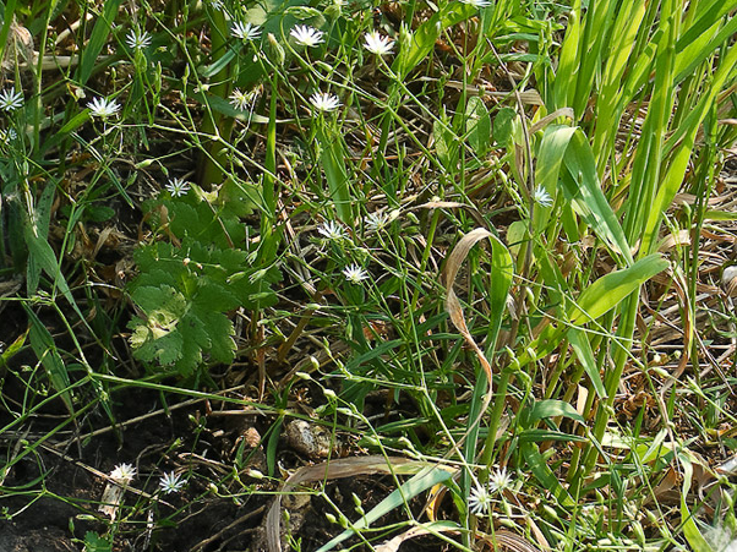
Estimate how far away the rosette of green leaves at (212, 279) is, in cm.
70.7
